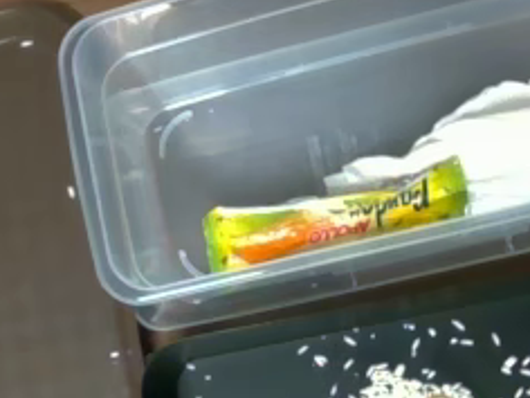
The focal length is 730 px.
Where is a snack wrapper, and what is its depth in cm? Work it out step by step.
Location: (252, 234)
Edges: (207, 242), (467, 188)
Apparent size = √((467 - 207)² + (242 - 188)²) = 266 px
Actual size ≈ 13.2 cm
Depth = focal length × actual size / apparent size = 730 × 13.2 / 266 = 36.2 cm
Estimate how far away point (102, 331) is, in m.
0.404
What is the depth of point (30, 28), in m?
0.433
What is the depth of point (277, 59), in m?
0.394
